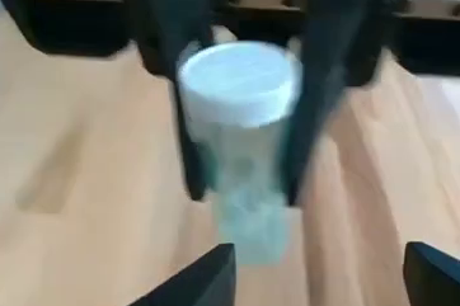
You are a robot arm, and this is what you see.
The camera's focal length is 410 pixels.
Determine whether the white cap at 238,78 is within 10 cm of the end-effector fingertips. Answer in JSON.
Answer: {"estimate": true}
